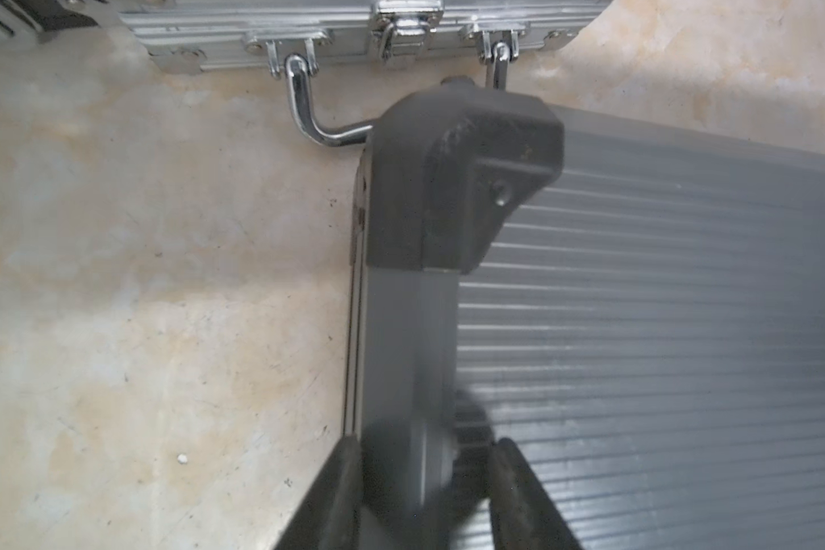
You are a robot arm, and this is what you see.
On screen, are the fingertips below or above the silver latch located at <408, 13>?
The fingertips appear below the silver latch located at <408, 13> in the image.
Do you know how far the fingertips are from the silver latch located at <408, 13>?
The gap from the gripper tips to the silver latch located at <408, 13> is around 13.4 centimeters.
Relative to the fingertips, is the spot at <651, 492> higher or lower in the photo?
The spot at <651, 492> is lower in the photo.
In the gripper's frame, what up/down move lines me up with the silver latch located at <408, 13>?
The up/down offset of the silver latch located at <408, 13> from the tool axis, in the gripper frame, is 8.9 centimeters up.
